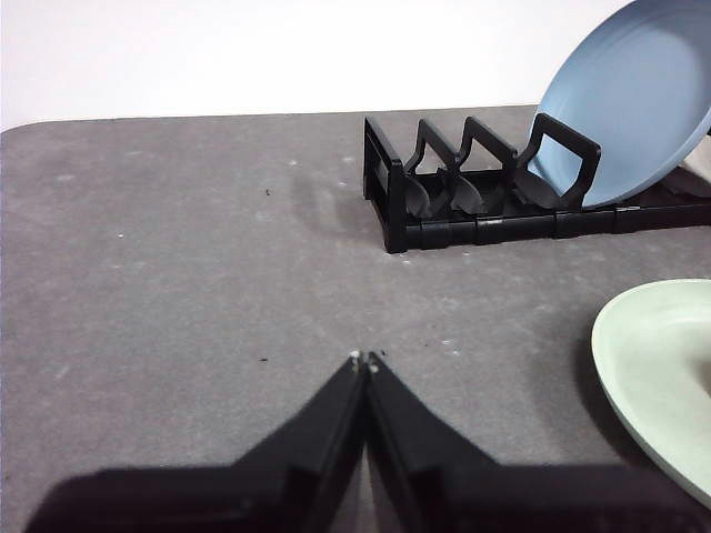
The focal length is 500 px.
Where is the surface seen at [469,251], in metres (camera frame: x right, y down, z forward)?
(0.087, -0.013, 0.415)

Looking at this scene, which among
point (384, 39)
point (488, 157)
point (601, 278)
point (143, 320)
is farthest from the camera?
point (384, 39)

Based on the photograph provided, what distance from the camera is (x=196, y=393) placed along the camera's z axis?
0.28 meters

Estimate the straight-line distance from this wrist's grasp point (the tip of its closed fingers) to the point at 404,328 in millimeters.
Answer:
199

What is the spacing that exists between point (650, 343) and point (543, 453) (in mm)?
118

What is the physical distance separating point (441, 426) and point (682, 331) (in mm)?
300

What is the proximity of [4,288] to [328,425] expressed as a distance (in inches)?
14.36

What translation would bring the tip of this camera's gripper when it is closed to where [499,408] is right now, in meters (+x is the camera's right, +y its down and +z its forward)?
(0.073, 0.050, 0.142)

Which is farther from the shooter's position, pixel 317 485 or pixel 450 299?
pixel 450 299

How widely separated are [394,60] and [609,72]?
1.085 feet

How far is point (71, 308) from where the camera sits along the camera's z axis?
0.34 meters

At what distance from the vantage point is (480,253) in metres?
0.41

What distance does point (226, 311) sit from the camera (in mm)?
340

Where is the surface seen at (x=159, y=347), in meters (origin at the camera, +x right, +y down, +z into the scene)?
(-0.125, 0.049, 0.310)

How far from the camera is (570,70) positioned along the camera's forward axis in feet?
1.69

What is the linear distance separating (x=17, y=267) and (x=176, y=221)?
12.3cm

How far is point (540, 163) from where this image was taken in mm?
515

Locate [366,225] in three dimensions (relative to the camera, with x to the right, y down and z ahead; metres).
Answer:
(0.002, -0.037, 0.450)

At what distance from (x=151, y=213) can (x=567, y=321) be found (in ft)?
1.18

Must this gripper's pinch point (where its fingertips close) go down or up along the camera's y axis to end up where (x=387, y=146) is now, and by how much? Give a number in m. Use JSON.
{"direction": "up", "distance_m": 0.124}

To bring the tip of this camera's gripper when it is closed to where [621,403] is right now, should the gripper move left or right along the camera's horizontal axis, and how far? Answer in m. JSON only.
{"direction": "right", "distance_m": 0.125}

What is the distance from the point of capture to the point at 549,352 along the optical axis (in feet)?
1.03

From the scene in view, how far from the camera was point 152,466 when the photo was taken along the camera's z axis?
0.786 feet

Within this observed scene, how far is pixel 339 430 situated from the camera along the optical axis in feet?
0.29

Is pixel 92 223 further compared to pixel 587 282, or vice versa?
pixel 92 223

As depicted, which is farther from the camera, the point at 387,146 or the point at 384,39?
the point at 384,39

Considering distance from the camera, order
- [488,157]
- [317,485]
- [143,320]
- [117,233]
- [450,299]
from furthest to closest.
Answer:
[488,157], [117,233], [450,299], [143,320], [317,485]
